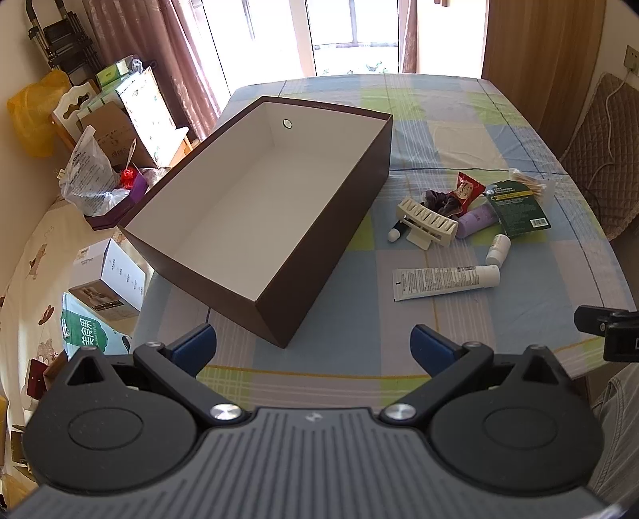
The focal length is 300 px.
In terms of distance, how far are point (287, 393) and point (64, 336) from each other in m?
0.44

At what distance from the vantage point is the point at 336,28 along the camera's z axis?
4.972 ft

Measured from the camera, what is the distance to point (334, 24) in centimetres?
149.3

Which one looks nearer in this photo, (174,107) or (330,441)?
(330,441)

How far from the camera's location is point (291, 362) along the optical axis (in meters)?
0.33

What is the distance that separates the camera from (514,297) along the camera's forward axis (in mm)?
331

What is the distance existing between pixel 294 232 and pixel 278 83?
60.2 cm

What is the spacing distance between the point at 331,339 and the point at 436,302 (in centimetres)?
14.1

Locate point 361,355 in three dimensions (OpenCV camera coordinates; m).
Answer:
(0.055, 0.116, 0.324)

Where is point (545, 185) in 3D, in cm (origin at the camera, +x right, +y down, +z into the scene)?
(38.4, -11.3, 37.1)

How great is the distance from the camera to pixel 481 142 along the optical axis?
0.53 metres

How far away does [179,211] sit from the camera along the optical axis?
16.83 inches

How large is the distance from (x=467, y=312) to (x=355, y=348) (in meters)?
0.15

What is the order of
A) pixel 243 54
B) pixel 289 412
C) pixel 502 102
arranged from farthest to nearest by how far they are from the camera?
pixel 243 54 > pixel 502 102 > pixel 289 412

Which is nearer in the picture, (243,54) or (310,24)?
(310,24)

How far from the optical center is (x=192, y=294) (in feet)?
1.24

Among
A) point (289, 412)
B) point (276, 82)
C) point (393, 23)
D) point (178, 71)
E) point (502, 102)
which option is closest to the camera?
point (289, 412)

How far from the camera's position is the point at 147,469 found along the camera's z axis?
1.48 inches

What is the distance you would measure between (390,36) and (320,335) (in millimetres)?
2031

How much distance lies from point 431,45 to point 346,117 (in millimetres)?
1123

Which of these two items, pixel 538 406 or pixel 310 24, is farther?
pixel 310 24

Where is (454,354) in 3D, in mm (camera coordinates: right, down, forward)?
(50, 35, 92)

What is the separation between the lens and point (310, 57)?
5.255 feet
